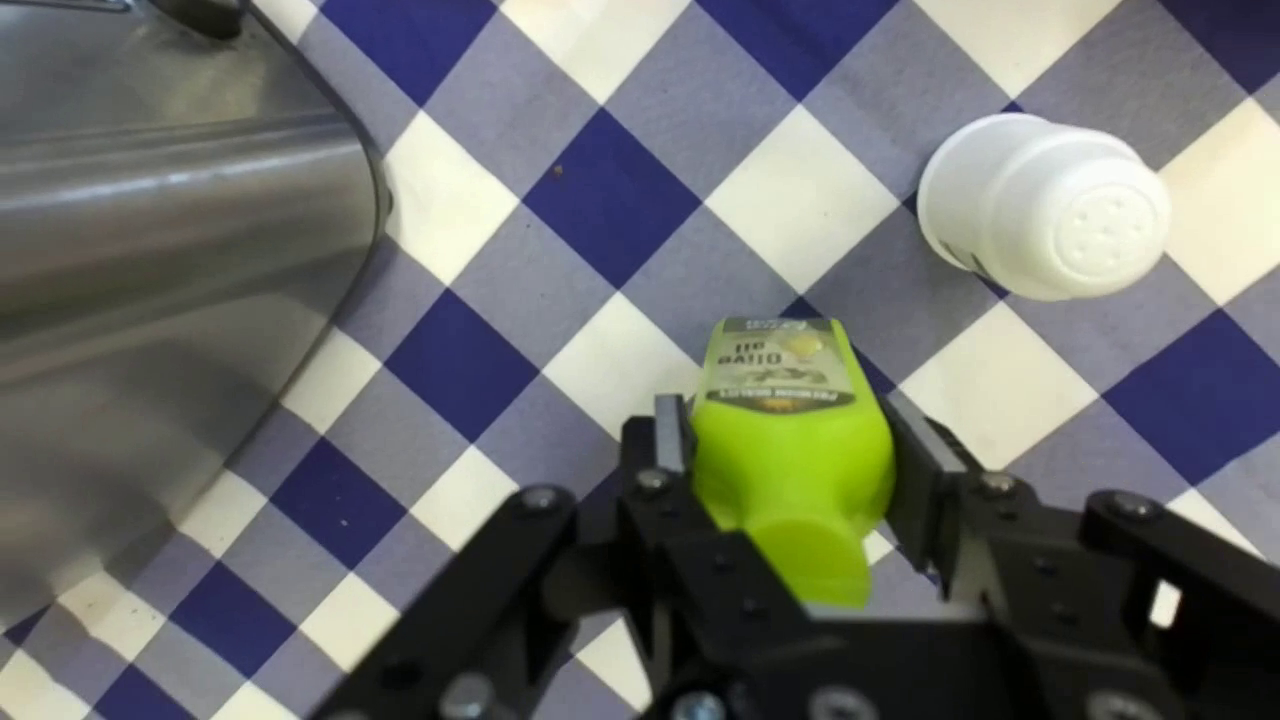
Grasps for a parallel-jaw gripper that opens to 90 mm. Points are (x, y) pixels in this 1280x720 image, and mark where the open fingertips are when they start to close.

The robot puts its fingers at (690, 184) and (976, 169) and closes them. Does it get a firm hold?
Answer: No

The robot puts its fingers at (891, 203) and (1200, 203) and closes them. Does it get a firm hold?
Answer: Yes

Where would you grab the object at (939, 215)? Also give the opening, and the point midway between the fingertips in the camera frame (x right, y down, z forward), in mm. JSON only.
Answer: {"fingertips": [[979, 321], [1078, 76]], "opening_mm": 60, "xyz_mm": [94, -38, 180]}

